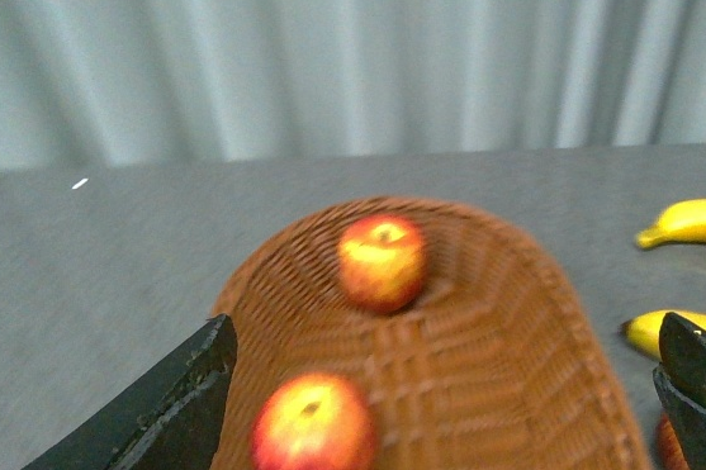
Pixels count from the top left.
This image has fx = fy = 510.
Q1. I need the distance between the fingertips and the apple basket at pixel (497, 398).
A1. approx. 24.0 cm

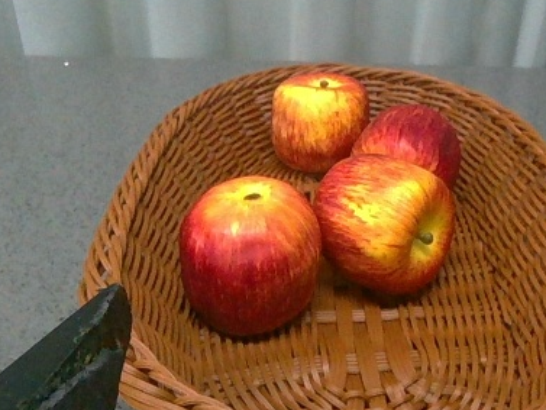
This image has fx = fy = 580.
Q2. I need the distance between the fingertips and the apple basket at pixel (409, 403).
A2. approx. 16.8 cm

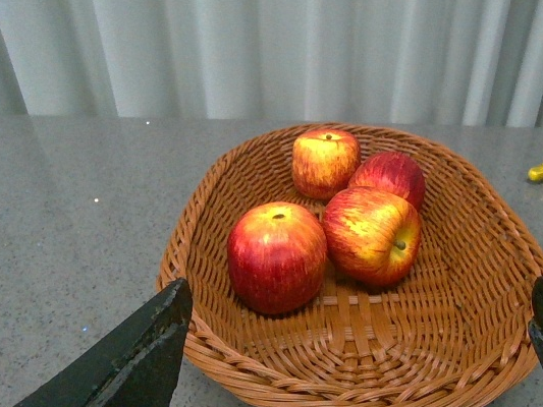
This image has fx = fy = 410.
Q3. I need the distance between the fingertips and the apple basket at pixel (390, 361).
A3. approx. 16.8 cm

